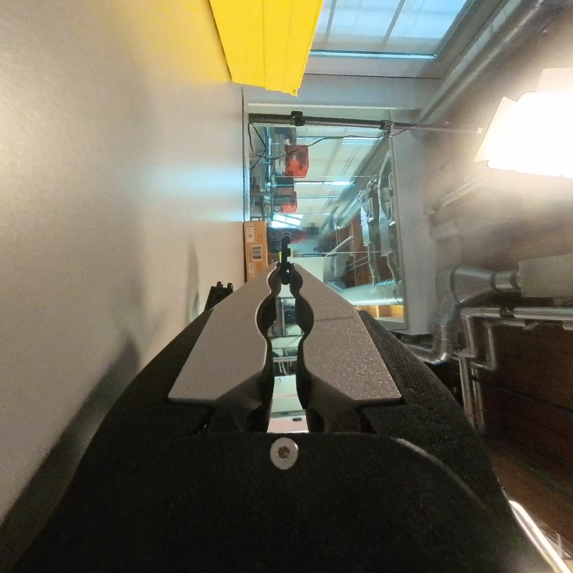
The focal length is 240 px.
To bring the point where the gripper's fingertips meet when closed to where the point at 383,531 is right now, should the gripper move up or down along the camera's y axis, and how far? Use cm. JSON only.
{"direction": "down", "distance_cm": 5.5}

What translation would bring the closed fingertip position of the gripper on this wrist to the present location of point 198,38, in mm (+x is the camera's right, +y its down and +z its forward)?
(-69, -181, 36)

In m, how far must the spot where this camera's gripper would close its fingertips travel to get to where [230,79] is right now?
0.375

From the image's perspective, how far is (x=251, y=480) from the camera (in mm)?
46

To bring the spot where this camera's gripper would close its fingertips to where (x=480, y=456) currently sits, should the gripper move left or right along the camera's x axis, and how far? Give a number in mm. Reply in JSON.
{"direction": "right", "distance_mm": 43}

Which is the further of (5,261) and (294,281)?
(294,281)

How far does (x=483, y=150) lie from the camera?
2.661ft

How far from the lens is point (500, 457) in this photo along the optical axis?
244.3 centimetres

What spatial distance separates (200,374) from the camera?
0.071 meters

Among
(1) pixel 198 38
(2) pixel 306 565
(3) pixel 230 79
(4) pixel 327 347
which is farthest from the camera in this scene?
(3) pixel 230 79

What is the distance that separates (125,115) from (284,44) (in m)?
0.281

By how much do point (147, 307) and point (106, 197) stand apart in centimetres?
4.4

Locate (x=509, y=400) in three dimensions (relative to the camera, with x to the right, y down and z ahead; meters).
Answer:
(2.298, 1.181, 2.480)

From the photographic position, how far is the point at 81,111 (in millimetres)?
67

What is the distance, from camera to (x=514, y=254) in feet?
7.600

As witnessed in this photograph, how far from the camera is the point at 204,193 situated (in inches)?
7.71

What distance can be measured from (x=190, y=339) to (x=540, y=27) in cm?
337.2

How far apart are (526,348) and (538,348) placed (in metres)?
0.104

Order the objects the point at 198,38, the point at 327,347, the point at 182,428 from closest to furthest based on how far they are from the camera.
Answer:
1. the point at 182,428
2. the point at 327,347
3. the point at 198,38

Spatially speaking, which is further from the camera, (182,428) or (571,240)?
(571,240)

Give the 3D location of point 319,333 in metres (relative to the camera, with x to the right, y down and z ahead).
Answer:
(0.012, 0.017, 0.085)

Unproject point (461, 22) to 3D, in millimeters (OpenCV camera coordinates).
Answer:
(1808, -2729, 2483)

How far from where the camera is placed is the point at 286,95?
2.928 metres

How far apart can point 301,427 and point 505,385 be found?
280.5 centimetres

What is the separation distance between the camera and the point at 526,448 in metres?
2.338

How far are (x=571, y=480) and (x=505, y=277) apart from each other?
1.742m

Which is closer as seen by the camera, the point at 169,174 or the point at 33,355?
the point at 33,355
